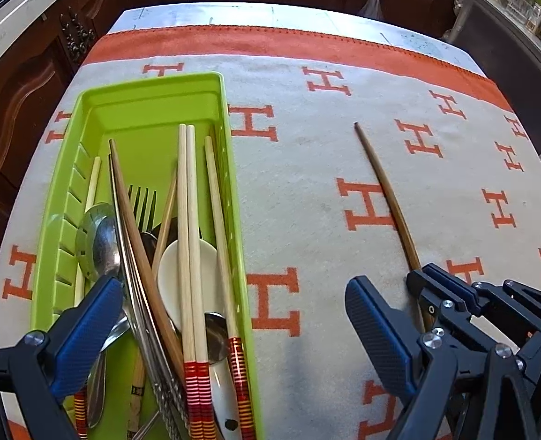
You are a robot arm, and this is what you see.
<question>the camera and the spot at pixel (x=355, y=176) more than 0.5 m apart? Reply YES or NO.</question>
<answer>NO</answer>
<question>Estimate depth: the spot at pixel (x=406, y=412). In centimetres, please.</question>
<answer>It's 5.3 cm away.</answer>
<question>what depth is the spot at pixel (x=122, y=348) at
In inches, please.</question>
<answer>I'd estimate 5.8 in.</answer>
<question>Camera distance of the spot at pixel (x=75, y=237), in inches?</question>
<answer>Maybe 6.3 in.</answer>
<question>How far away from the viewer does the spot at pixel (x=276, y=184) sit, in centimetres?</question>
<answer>Its depth is about 21.5 cm.</answer>
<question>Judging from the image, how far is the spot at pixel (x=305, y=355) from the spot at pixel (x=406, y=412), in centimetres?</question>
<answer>Approximately 11.8 cm.</answer>
